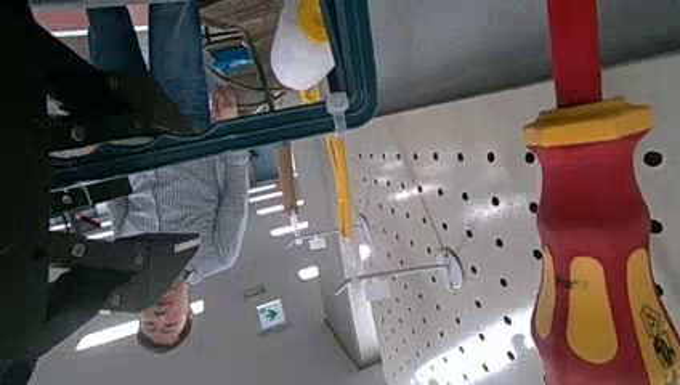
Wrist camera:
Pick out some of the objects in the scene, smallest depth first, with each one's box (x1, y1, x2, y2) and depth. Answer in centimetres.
1. red and yellow screwdriver: [524, 0, 680, 385], 8.2 cm
2. dark green plastic frame: [53, 0, 377, 186], 13.0 cm
3. white pegboard: [348, 56, 680, 385], 25.0 cm
4. metal pegboard hook: [334, 247, 465, 295], 29.0 cm
5. metal pegboard hook: [285, 215, 372, 249], 45.1 cm
6. green exit sign: [257, 300, 287, 334], 324.3 cm

